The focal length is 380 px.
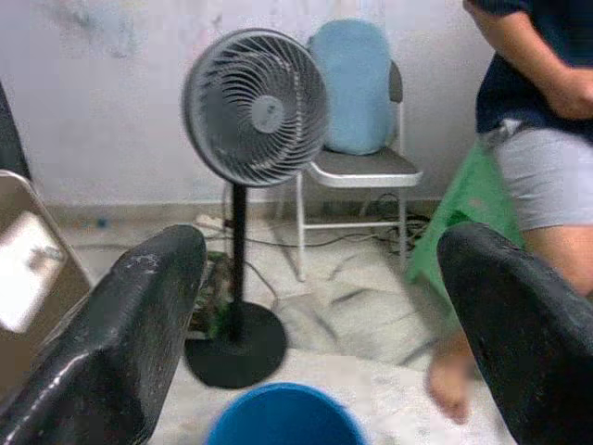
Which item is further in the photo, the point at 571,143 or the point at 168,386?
the point at 571,143

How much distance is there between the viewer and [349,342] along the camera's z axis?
107.9 cm

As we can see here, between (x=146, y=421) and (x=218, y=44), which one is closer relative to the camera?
(x=146, y=421)

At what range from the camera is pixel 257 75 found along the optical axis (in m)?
0.614

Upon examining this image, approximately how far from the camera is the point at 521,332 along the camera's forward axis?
6.8cm

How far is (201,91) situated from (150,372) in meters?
0.571

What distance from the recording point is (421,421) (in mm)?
906

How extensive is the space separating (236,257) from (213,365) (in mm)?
296

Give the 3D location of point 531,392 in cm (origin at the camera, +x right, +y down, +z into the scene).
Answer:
(4.0, 2.9, 6.5)

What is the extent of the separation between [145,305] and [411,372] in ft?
3.555

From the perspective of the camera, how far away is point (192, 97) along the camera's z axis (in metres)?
0.576

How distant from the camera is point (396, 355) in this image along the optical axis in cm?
106.0

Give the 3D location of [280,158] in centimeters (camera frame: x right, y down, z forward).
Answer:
(-3.3, -11.8, 67.5)

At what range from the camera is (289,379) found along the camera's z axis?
95.8 cm

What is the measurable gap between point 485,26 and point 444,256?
0.970m

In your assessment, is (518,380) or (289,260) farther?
(289,260)

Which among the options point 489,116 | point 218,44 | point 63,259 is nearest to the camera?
point 63,259

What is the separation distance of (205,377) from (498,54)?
107.2cm

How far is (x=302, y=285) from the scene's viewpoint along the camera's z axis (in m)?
1.249

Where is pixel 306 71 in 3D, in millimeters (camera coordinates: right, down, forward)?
(13, -264, 653)

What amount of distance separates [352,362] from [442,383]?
0.231 metres

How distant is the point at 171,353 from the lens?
7.9cm

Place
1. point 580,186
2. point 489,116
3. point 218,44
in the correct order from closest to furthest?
1. point 218,44
2. point 580,186
3. point 489,116
